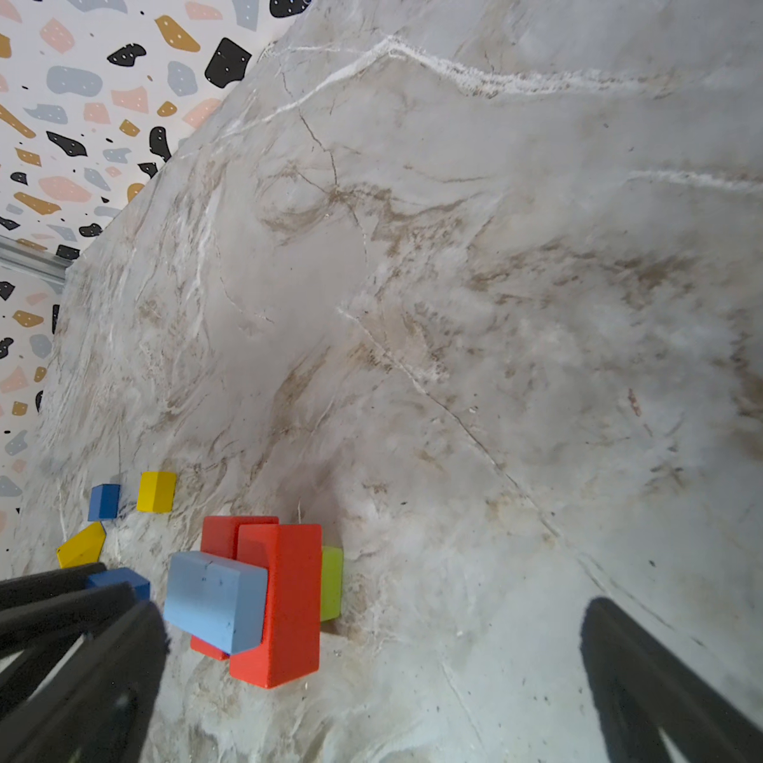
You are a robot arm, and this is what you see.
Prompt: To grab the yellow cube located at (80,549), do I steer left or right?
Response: Hmm, left.

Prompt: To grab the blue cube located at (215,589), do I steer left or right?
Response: Hmm, left.

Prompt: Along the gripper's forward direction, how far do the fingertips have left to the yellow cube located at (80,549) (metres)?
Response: It's 0.234 m.

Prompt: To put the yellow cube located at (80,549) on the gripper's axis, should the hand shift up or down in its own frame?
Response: You'd move down.

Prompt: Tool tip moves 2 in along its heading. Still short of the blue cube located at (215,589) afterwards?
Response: yes

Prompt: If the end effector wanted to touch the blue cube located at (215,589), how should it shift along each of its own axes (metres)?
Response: You'd move 0.066 m to the left, 0.071 m down and 0.065 m forward.

